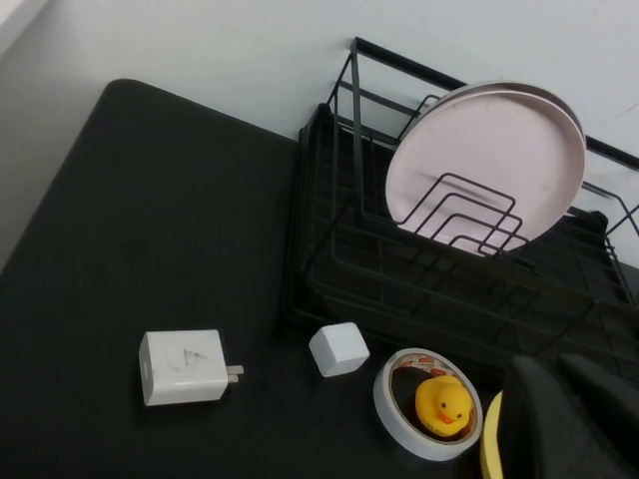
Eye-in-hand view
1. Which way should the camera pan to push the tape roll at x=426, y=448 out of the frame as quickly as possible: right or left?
left
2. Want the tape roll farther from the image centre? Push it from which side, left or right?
left
